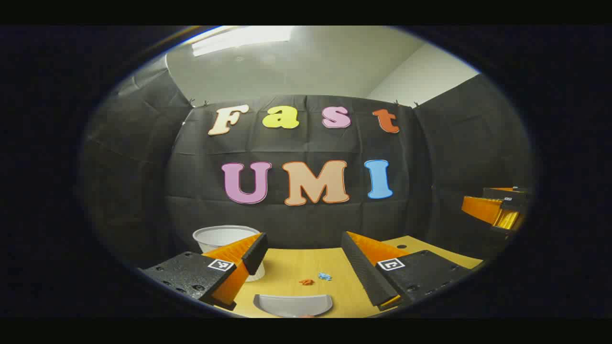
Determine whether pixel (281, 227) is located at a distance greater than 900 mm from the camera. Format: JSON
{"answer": false}
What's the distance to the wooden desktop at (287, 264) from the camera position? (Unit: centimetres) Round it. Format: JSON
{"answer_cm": 45}
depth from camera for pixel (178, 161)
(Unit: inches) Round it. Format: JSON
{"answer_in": 24}
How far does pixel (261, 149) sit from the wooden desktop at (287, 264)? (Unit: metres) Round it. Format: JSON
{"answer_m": 0.54}
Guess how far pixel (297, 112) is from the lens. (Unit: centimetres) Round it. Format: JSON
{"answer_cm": 66}
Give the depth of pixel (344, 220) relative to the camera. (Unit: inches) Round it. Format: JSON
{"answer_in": 24}
